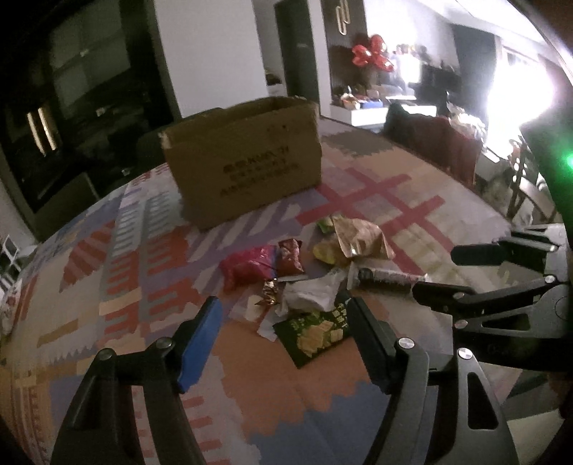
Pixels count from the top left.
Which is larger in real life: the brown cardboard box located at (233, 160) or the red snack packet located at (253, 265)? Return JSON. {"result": "brown cardboard box"}
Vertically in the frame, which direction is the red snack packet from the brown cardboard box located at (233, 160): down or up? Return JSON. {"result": "down"}
